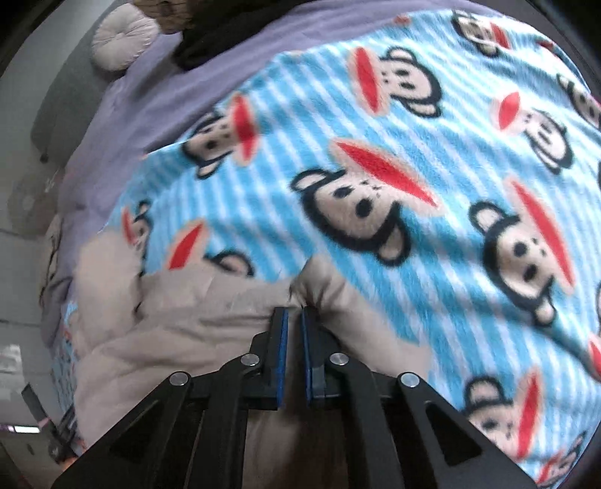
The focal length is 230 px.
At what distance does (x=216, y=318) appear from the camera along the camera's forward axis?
12.2 centimetres

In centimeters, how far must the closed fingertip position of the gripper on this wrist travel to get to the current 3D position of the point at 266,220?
6.0

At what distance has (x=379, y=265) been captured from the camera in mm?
106

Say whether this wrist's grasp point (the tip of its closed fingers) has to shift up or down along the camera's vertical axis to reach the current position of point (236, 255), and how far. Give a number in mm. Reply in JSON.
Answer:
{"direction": "up", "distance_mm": 37}

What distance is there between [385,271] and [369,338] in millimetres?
33

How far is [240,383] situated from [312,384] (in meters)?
0.024

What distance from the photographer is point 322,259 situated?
11.3 cm

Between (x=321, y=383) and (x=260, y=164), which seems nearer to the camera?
(x=321, y=383)

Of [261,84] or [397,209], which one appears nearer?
[397,209]

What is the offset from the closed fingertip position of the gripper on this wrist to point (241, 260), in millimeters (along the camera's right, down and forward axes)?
(-33, -35, 6)

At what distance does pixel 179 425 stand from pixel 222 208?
0.126m

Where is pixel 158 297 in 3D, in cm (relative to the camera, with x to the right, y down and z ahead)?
(-9.4, 2.8, 13.8)

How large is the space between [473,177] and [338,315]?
0.102 metres

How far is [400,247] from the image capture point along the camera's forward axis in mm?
102

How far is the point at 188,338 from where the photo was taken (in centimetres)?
12.1

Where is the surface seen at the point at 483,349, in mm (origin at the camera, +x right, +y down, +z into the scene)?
(92, 45, 77)

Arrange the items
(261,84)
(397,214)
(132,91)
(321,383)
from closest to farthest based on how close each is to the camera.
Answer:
1. (321,383)
2. (397,214)
3. (261,84)
4. (132,91)

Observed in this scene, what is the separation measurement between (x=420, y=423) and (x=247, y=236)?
125mm

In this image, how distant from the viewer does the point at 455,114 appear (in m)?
0.097

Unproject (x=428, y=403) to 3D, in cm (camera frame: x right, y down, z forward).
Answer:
(4.2, 4.7, 5.3)

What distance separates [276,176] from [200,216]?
0.061m

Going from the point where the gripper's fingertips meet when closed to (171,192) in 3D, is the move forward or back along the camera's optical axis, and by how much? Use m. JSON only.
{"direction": "forward", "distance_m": 0.043}

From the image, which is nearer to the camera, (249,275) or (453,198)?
(453,198)

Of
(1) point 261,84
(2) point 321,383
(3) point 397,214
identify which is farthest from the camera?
(1) point 261,84

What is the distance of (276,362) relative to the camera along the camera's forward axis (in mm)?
79

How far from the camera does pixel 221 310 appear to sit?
0.405 ft

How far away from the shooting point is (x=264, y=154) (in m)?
0.139
